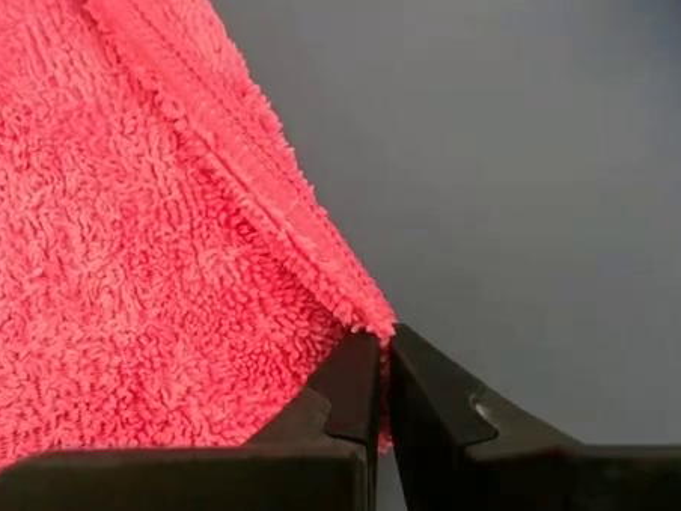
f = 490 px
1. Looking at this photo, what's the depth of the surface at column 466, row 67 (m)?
0.133 m
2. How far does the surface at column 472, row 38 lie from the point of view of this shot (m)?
0.136 m
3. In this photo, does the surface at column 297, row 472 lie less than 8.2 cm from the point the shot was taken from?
yes
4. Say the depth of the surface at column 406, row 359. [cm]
8.5 cm
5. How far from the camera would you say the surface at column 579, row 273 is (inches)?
4.6 in
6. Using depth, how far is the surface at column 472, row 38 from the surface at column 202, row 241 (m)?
0.092 m
